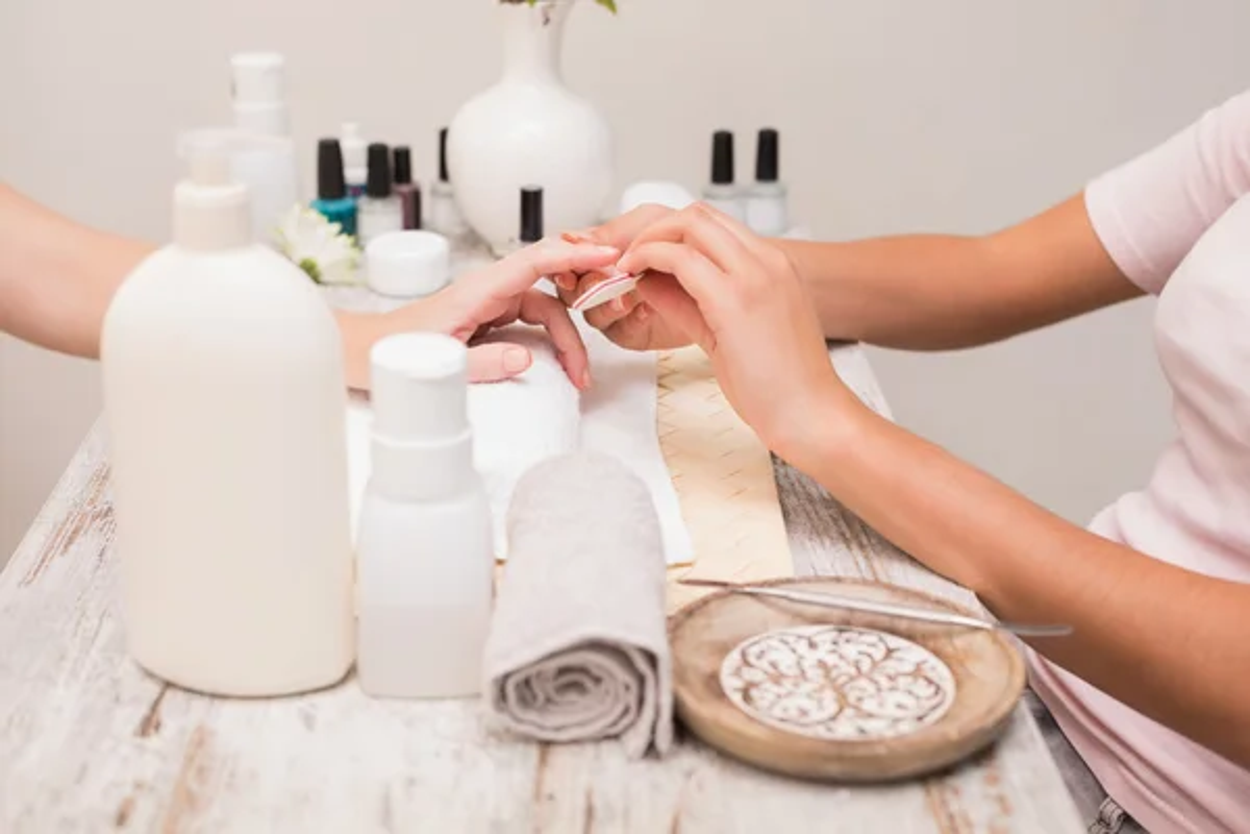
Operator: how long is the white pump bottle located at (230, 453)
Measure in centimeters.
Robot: about 23.8 centimeters
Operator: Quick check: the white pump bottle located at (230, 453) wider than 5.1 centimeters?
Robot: yes
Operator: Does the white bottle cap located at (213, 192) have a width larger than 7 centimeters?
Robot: no
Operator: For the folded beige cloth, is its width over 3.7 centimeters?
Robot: yes
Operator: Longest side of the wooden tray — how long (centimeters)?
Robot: about 14.8 centimeters
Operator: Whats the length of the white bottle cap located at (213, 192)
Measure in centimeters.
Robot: about 5.1 centimeters
